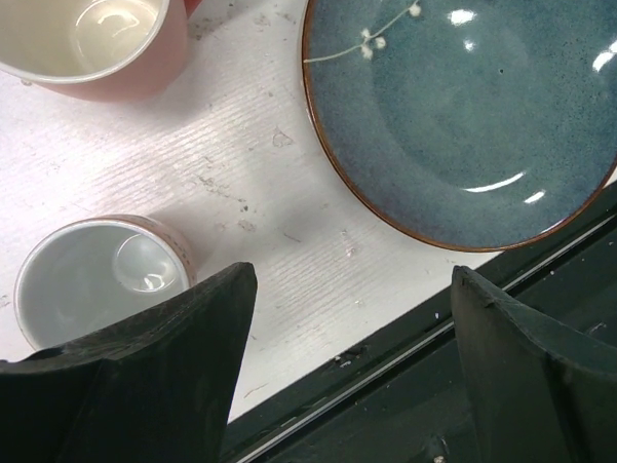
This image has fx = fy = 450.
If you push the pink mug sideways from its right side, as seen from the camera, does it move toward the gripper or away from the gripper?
away from the gripper
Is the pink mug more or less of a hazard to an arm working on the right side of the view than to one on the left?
less
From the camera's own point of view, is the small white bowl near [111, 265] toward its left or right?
left
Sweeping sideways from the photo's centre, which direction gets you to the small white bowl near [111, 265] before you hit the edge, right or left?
left
